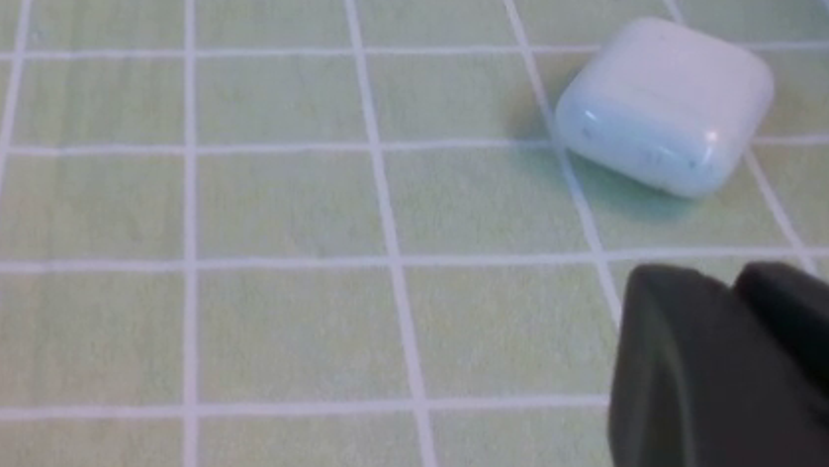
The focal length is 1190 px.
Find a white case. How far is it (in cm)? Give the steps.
Pixel: (663, 107)
Opposite edges: (584, 67), (750, 141)
Size in the image = √((750 − 584)² + (141 − 67)²) = 182 px
True size ≈ 4.3 cm
Distance = focal length × true size / size in the image = 1190 × 4.3 / 182 = 28.1 cm
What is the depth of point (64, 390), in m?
0.252
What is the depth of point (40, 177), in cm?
30.0
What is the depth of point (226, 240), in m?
0.284
